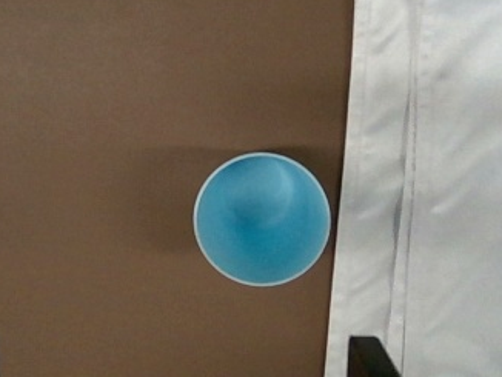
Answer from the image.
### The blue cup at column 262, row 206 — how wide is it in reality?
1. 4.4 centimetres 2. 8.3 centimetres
2.

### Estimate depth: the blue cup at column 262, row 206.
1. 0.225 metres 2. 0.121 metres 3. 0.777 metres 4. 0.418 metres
4.

